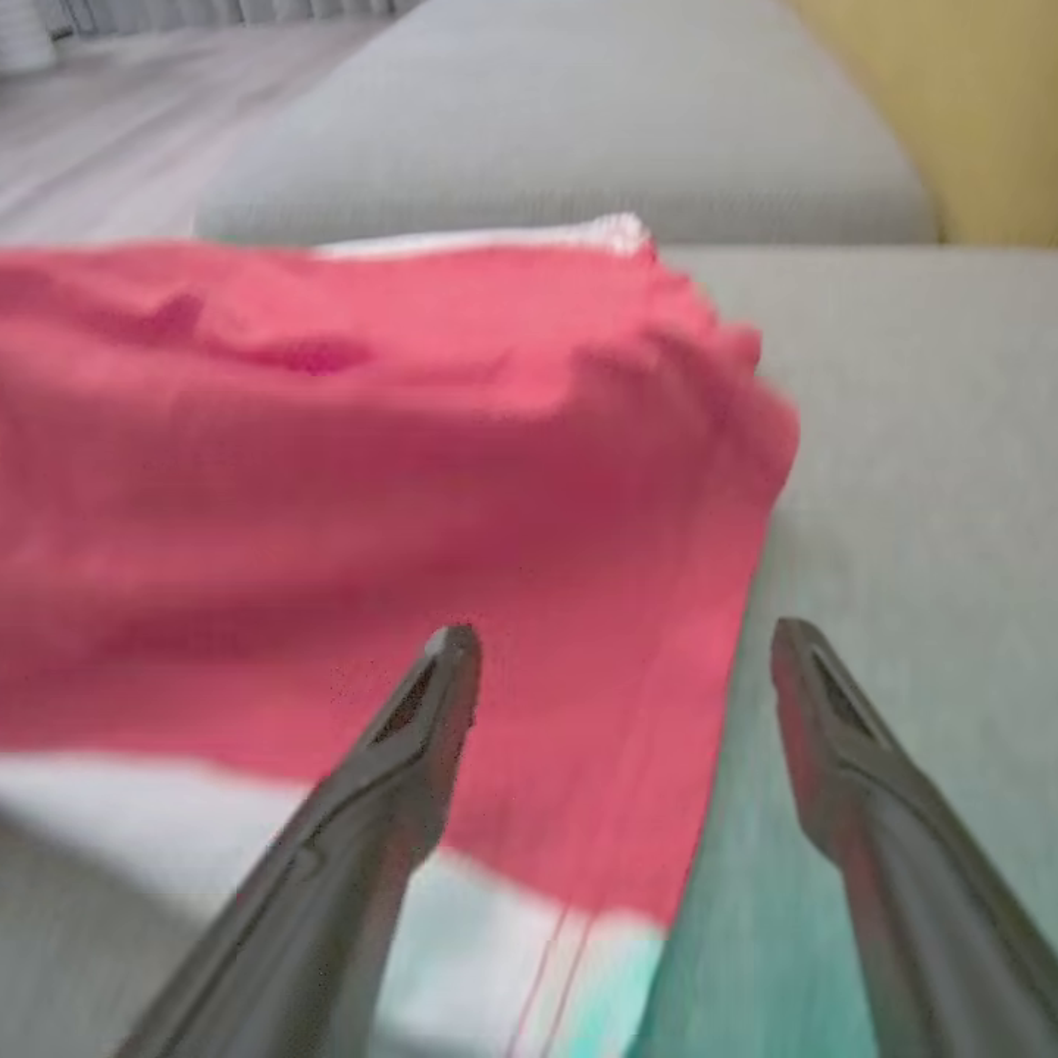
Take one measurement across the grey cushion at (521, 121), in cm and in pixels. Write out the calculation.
Physical size ≈ 48.6 cm
Edges: (272, 121), (879, 121)
Apparent size = 879 − 272 = 607 px
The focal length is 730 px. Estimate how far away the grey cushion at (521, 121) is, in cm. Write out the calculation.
Depth = focal length × physical size / apparent size = 730 × 48.6 / 607 = 58.4 cm
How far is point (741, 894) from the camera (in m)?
0.126
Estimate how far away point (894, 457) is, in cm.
20.7
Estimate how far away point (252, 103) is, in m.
1.987
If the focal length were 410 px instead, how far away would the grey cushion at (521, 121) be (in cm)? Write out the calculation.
Depth = focal length × physical size / apparent size = 410 × 48.6 / 607 = 32.8 cm
